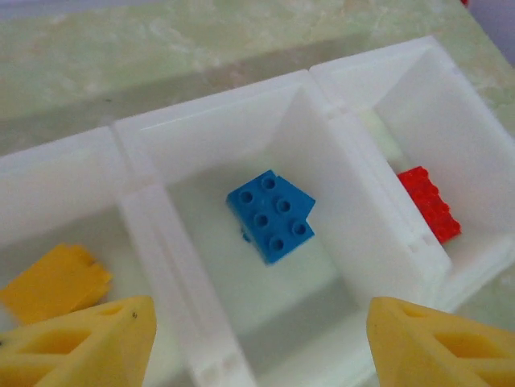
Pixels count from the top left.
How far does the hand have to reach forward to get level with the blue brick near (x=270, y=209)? 0.09 m.
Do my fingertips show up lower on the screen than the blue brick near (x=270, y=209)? Yes.
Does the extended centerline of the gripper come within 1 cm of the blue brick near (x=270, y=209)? No.
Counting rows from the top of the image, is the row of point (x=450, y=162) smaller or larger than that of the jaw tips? Smaller.
